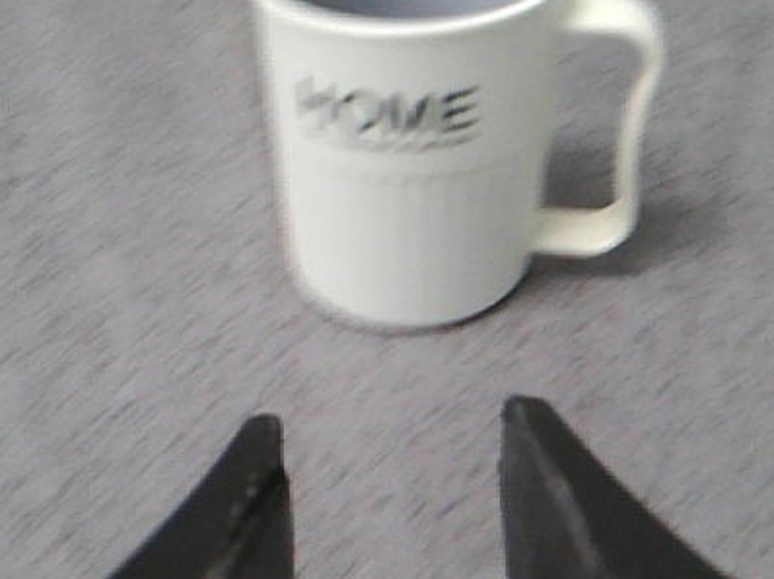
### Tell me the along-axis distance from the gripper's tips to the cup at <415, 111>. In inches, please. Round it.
5

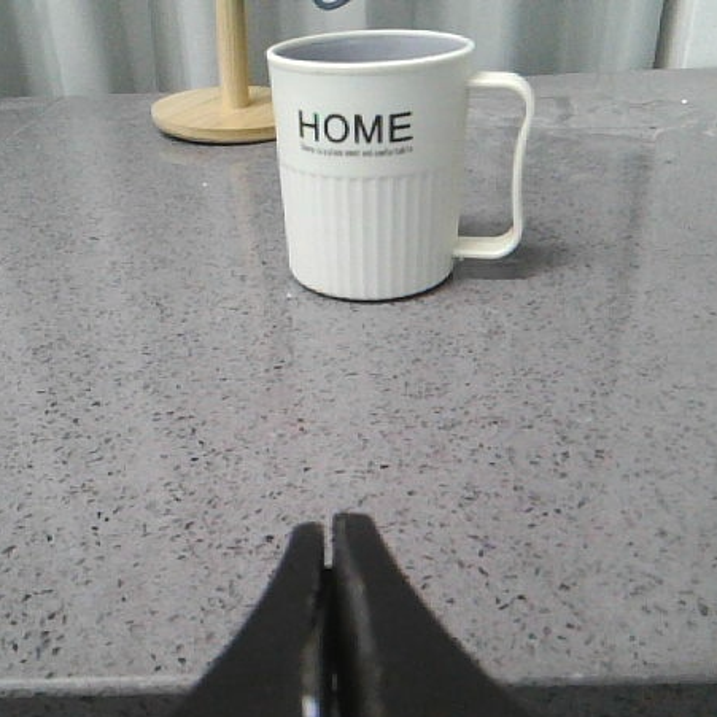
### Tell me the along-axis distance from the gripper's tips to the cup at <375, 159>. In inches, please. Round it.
8

